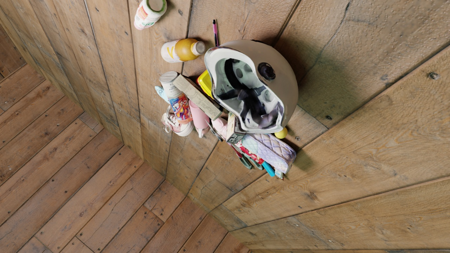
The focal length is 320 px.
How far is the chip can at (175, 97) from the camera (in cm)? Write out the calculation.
Opposite edges: (167, 72), (188, 122)
True size across the line of sight: about 21.6 cm
Apparent size = sqrt((188 - 167)^2 + (122 - 72)^2) = 54 px
Depth = focal length * true size / apparent size = 320 * 21.6 / 54 = 128.0 cm
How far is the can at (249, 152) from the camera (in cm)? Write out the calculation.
Opposite edges: (237, 142), (262, 164)
True size across the line of sight: about 12.3 cm
Apparent size = sqrt((262 - 237)^2 + (164 - 142)^2) = 33 px
Depth = focal length * true size / apparent size = 320 * 12.3 / 33 = 119.3 cm
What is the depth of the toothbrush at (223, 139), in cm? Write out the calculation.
Opposite edges: (209, 127), (242, 158)
True size across the line of sight: about 18.8 cm
Apparent size = sqrt((242 - 209)^2 + (158 - 127)^2) = 45 px
Depth = focal length * true size / apparent size = 320 * 18.8 / 45 = 133.7 cm
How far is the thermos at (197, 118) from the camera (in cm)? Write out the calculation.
Opposite edges: (190, 100), (200, 137)
True size across the line of sight: about 15.6 cm
Apparent size = sqrt((200 - 190)^2 + (137 - 100)^2) = 38 px
Depth = focal length * true size / apparent size = 320 * 15.6 / 38 = 131.4 cm
